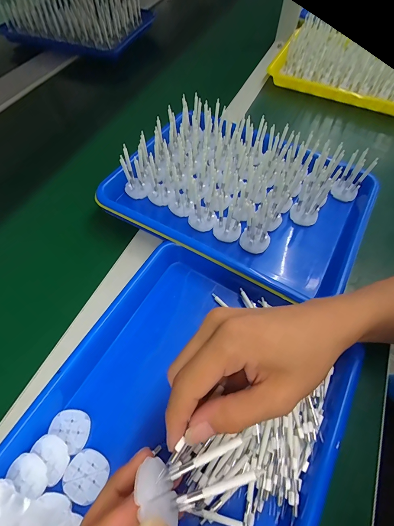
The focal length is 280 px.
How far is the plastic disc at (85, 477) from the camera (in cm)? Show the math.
Opposite edges: (101, 453), (70, 500)
True size ≈ 4.8 cm
Size in the image = sqrt((101 - 70)^2 + (500 - 453)^2) = 56 px
Depth = focal length * true size / size in the image = 280 * 4.8 / 56 = 24.0 cm
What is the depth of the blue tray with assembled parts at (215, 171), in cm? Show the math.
Opposite edges: (120, 154), (360, 240)
True size ≈ 35.2 cm
Size in the image = sqrt((360 - 120)^2 + (240 - 154)^2) = 255 px
Depth = focal length * true size / size in the image = 280 * 35.2 / 255 = 38.7 cm
